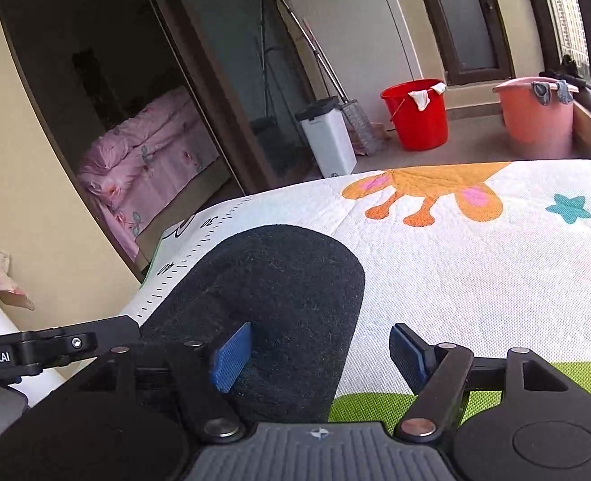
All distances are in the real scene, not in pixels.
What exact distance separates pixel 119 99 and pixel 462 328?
2.991 metres

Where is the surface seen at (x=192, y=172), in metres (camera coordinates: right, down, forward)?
(-0.620, -0.407, 1.908)

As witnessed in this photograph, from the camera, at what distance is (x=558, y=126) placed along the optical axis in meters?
0.988

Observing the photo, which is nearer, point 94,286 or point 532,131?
point 94,286

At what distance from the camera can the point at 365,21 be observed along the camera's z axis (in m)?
1.617

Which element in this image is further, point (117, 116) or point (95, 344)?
point (117, 116)

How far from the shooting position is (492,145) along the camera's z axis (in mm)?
1369

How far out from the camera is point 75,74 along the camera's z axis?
7.488ft

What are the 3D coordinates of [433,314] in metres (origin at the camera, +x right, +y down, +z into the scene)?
(0.089, 0.048, 0.199)

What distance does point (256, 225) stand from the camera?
0.398 meters

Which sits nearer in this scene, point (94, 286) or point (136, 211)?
point (94, 286)

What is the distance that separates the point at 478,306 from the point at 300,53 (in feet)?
6.802

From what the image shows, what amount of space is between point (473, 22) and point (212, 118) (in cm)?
154.7

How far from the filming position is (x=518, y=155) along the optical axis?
1.225 metres

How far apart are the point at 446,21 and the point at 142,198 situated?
1949mm

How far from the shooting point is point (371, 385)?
0.581 feet

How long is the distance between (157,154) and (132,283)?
1052 millimetres

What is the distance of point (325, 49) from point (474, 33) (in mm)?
906

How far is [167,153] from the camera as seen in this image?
1.713m

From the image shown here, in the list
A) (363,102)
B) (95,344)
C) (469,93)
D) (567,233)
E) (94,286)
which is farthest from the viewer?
(363,102)

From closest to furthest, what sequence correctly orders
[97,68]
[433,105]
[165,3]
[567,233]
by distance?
[567,233], [165,3], [433,105], [97,68]

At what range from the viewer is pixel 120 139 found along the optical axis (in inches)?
55.49

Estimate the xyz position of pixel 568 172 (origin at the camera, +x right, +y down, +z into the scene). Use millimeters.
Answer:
(266, -70, 243)
